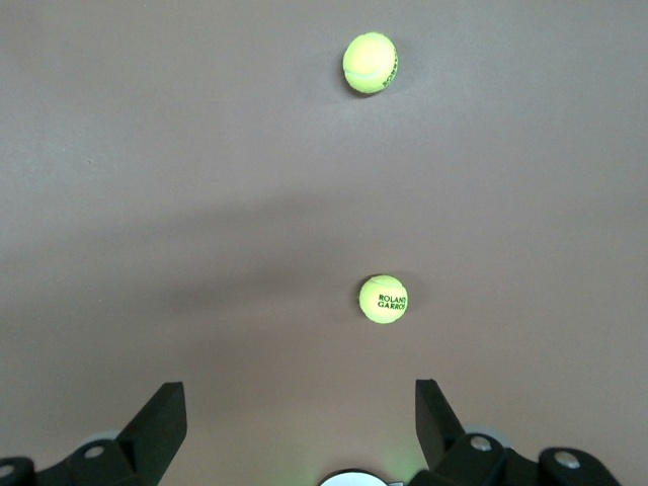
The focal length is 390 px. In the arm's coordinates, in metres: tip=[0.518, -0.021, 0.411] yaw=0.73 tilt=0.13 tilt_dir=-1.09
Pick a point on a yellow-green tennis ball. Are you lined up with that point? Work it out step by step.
Yellow-green tennis ball: pixel (370, 63)
Where the gripper would land: (324, 216)
Offset right in the picture ≈ 0.057 m
Offset up in the picture ≈ 0.194 m
Picture right, in the arm's axes = (cos(yaw), sin(yaw)) = (cos(0.73), sin(0.73)) = (0.745, 0.667)
Picture up, in the arm's axes = (-sin(yaw), cos(yaw)) = (-0.667, 0.745)
Move = offset right × picture right + offset up × picture up = 0.057 × (0.745, 0.667) + 0.194 × (-0.667, 0.745) = (-0.087, 0.183) m
New position = tip + move = (0.518, -0.021) + (-0.087, 0.183) = (0.431, 0.162) m
Distance to move = √((-0.087)² + 0.183²) = 0.203 m
Lined up (within 0.02 m)? 0.203 ≥ 0.02, so no
